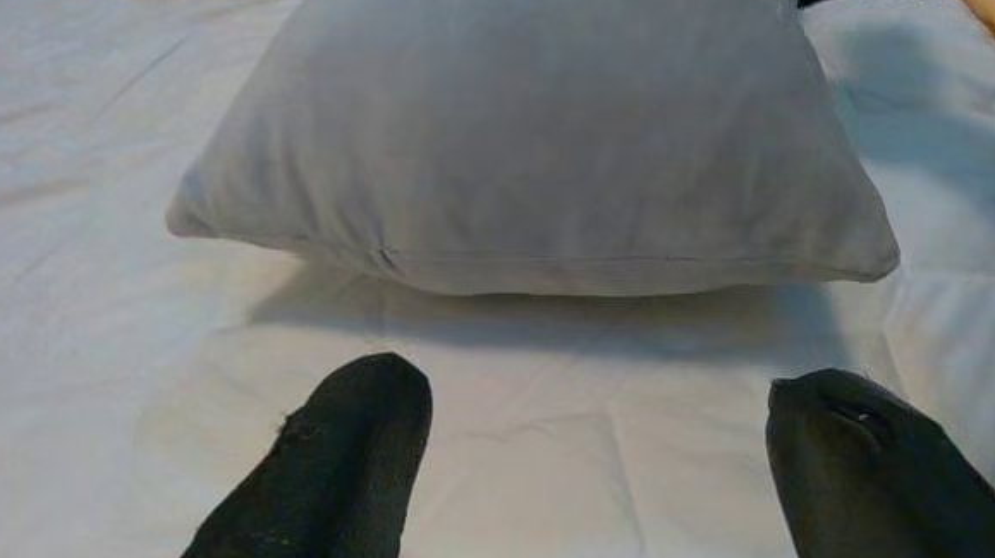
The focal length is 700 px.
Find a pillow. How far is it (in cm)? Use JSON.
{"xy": [547, 115], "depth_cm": 22.1}
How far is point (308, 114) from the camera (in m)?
0.245
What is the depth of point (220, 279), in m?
0.349
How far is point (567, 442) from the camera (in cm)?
25.9
